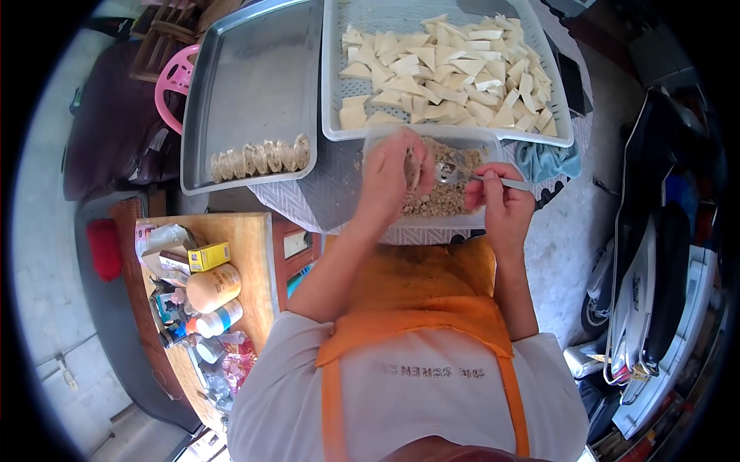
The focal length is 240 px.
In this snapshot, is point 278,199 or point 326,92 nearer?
point 326,92

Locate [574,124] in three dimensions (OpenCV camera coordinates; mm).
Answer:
(440, -261, 327)

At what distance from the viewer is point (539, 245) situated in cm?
103.5

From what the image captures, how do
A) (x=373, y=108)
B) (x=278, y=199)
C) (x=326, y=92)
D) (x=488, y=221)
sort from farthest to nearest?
(x=278, y=199) → (x=373, y=108) → (x=326, y=92) → (x=488, y=221)

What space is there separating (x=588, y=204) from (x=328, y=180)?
1419mm

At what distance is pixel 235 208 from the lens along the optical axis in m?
1.159

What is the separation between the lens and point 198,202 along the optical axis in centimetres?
116.6

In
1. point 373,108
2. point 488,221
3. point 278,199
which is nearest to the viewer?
point 488,221

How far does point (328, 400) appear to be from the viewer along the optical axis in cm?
16.9

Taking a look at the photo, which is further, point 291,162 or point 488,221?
point 291,162

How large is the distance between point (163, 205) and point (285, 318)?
1440mm

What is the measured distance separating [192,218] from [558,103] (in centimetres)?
103.1

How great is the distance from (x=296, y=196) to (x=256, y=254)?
0.277 m

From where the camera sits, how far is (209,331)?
47.3cm

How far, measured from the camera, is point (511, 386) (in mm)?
173

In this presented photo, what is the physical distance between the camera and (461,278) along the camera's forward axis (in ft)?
1.363

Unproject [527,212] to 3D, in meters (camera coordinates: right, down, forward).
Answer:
(0.176, -0.035, 0.230)

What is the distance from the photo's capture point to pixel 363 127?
0.350 metres

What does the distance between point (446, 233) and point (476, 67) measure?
297mm

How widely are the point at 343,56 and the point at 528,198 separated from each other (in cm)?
40.1

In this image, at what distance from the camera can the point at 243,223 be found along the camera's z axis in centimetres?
57.4

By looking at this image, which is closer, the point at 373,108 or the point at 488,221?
the point at 488,221

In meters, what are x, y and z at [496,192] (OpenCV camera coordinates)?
(0.138, -0.057, 0.237)
